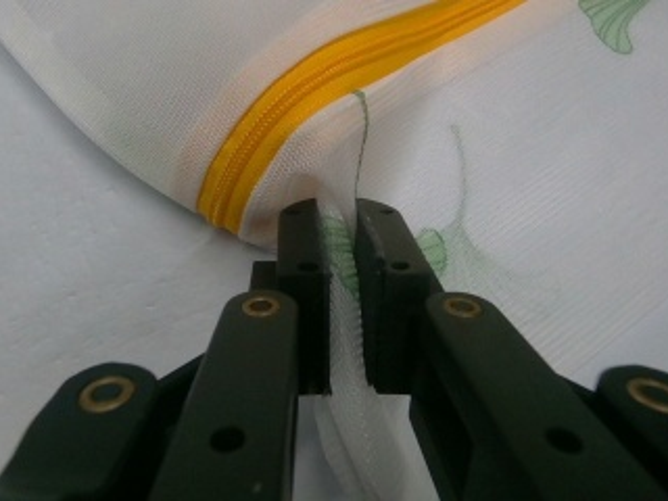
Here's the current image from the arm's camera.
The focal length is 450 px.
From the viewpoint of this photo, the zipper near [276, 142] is 10.5 centimeters away.
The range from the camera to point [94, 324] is 10.4 centimeters.
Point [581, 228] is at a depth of 12.6 centimeters.
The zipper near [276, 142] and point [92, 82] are 4.9 centimeters apart.
